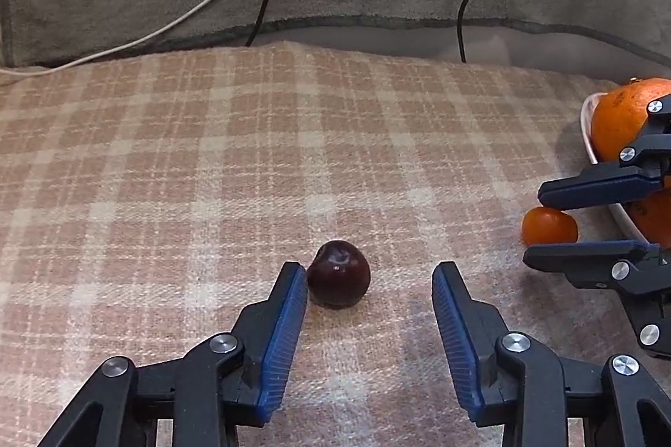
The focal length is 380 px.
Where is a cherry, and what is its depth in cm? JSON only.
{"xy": [339, 272], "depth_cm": 12.6}
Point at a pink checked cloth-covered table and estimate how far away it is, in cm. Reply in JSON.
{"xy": [134, 160], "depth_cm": 15.2}
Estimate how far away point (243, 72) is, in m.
0.206
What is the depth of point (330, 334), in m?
0.125
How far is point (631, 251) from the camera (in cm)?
11.1
